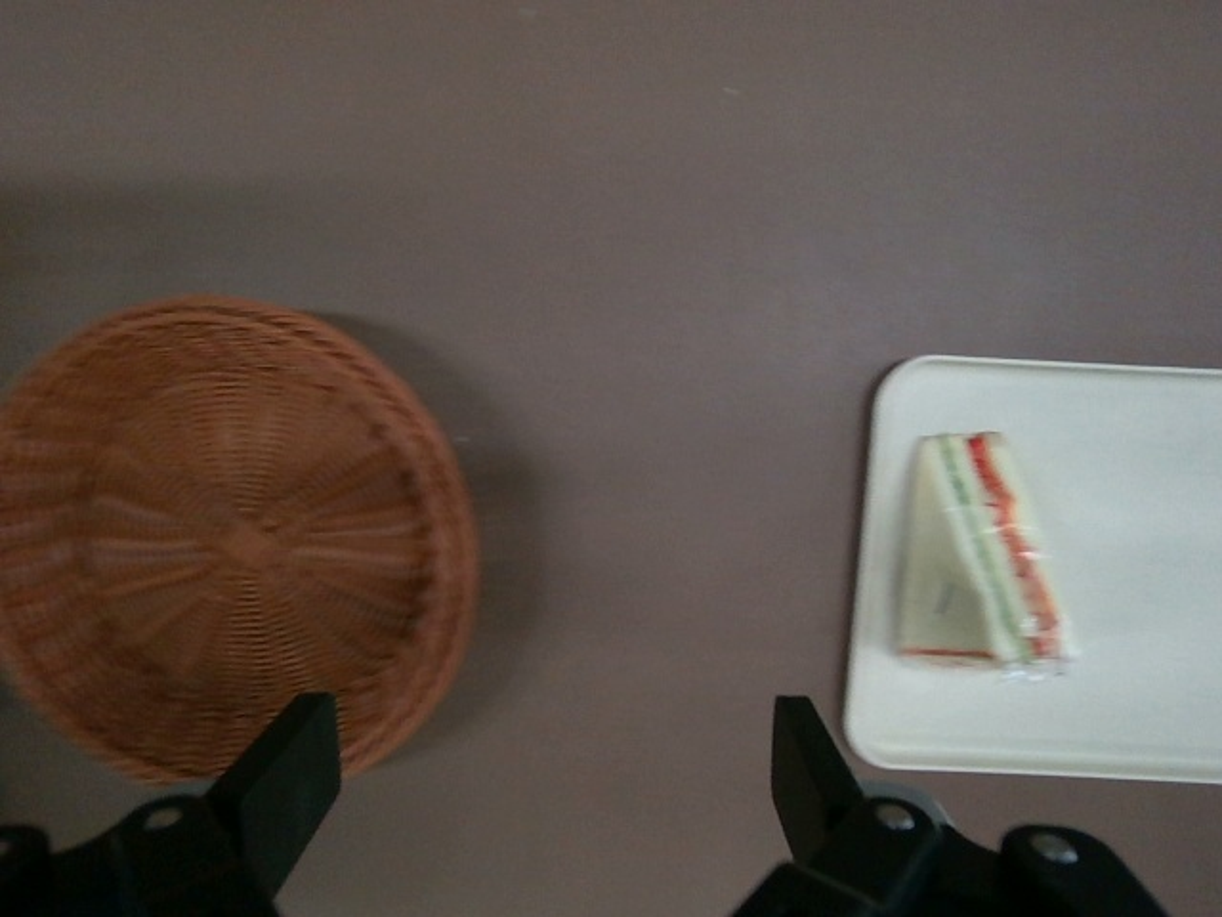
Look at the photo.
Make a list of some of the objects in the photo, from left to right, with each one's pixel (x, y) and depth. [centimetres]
- brown wicker basket: [214, 512], 45.4 cm
- wrapped sandwich: [1007, 574], 39.4 cm
- white rectangular tray: [1121, 467], 45.8 cm

